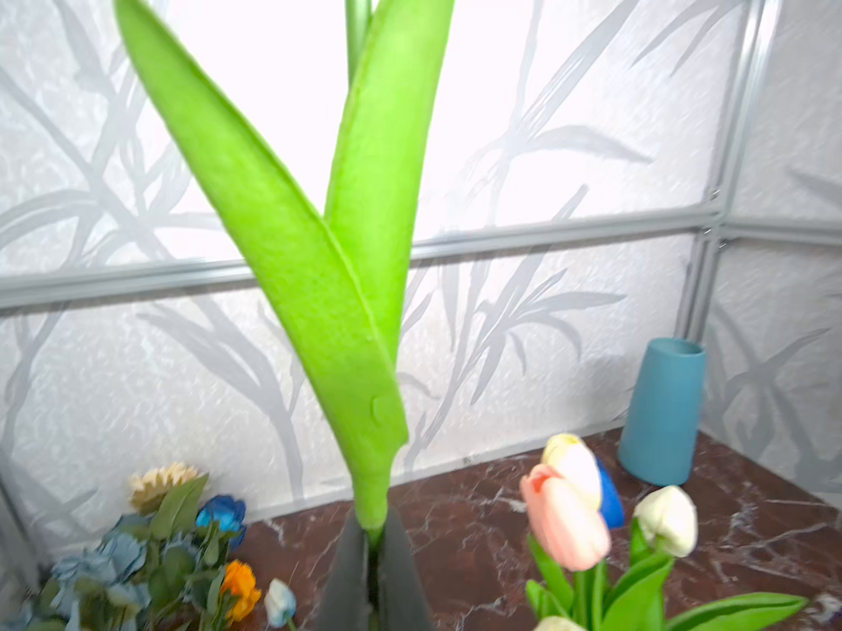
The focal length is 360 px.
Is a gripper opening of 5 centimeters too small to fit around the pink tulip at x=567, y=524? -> no
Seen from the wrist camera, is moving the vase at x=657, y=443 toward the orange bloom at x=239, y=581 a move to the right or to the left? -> left
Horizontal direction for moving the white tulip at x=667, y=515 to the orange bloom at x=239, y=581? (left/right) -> left
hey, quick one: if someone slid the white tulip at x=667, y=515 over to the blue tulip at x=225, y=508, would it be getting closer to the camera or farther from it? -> farther
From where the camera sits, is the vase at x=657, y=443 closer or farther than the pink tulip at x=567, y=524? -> farther
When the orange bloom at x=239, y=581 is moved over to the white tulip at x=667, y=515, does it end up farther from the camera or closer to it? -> closer
